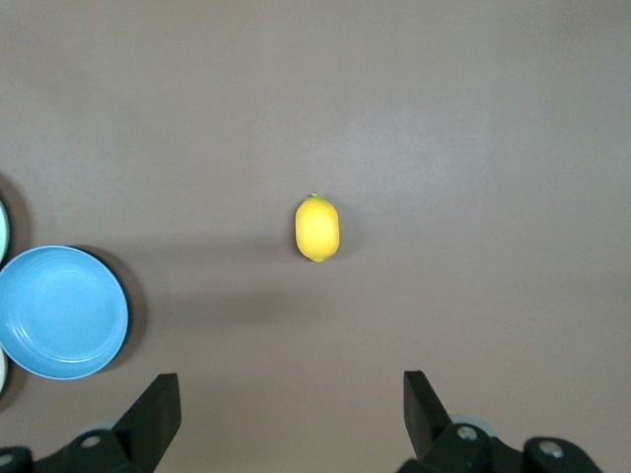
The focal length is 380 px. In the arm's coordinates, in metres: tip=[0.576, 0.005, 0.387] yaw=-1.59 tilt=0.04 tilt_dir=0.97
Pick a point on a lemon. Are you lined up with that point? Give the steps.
Lemon: pixel (316, 214)
Spot straight below the gripper: (315, 258)
Offset right in the picture ≈ 0.004 m
Offset up in the picture ≈ 0.058 m
Picture right, in the arm's axes = (cos(yaw), sin(yaw)) = (cos(-1.59), sin(-1.59)) = (-0.019, -1.000)
Picture up, in the arm's axes = (-sin(yaw), cos(yaw)) = (1.000, -0.019)
Move = offset right × picture right + offset up × picture up = 0.004 × (-0.019, -1.000) + 0.058 × (1.000, -0.019) = (0.058, -0.005) m
New position = tip + move = (0.576, 0.005) + (0.058, -0.005) = (0.634, 0.000) m
Length of the move = √(0.058² + (-0.005)²) = 0.058 m
Lined up (within 0.02 m)? 0.058 ≥ 0.02, so no
